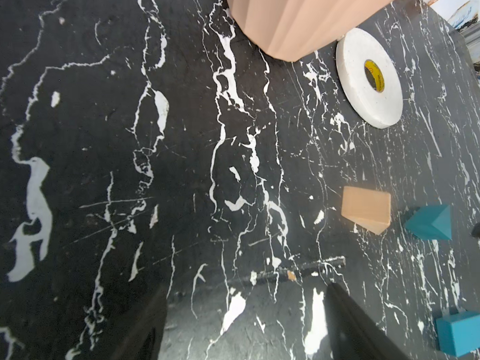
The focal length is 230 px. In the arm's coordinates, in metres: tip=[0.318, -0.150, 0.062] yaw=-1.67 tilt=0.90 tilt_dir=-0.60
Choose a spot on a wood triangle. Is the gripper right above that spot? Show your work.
Wood triangle: at (365, 207)
Going straight down, the gripper lands at: (202, 278)
Gap right in the image ≈ 0.146 m
Gap up in the image ≈ 0.047 m
Image right, in the arm's axes = (cos(yaw), sin(yaw)) = (cos(-1.67), sin(-1.67)) = (-0.099, -0.995)
Image up, in the arm's axes = (-sin(yaw), cos(yaw)) = (0.995, -0.099)
Move = gap right × image right + gap up × image up = 0.146 × (-0.099, -0.995) + 0.047 × (0.995, -0.099) = (0.032, -0.150) m
New position = tip + move = (0.318, -0.150) + (0.032, -0.150) = (0.350, -0.300) m
Distance to move = √(0.032² + (-0.150)²) = 0.153 m
Lined up (within 0.02 m)? 0.153 ≥ 0.02, so no
